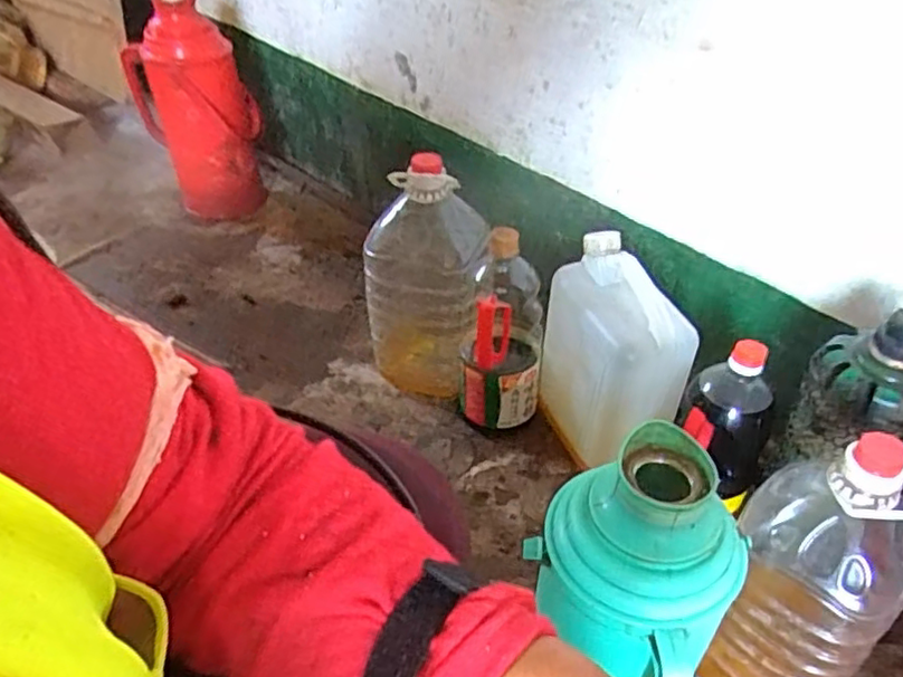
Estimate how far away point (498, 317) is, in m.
0.881
